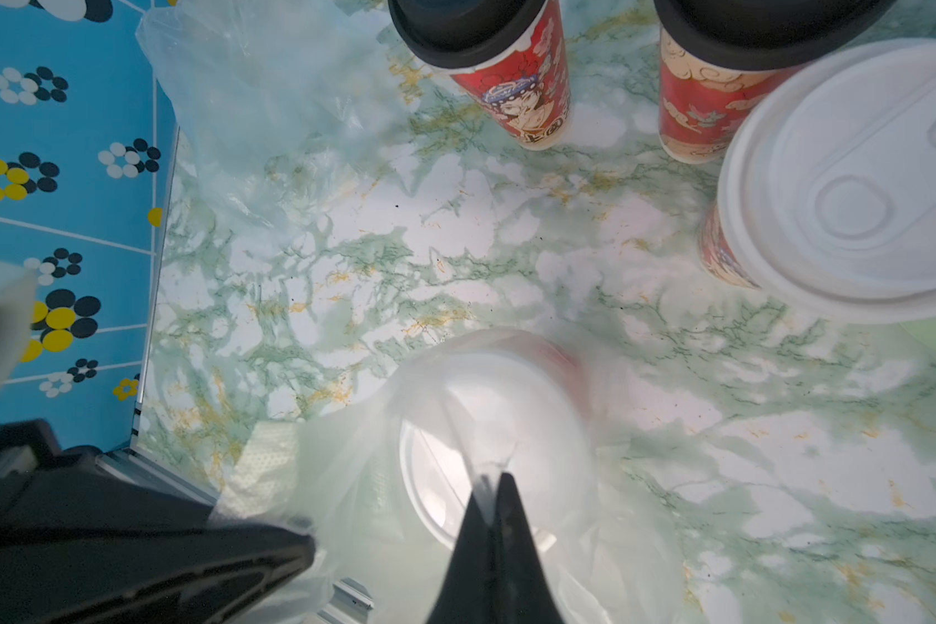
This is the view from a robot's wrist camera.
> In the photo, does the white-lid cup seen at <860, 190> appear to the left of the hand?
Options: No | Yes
No
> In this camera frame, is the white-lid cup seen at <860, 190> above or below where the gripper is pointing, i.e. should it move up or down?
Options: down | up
up
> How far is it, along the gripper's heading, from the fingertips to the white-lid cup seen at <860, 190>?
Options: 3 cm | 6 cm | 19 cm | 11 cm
6 cm
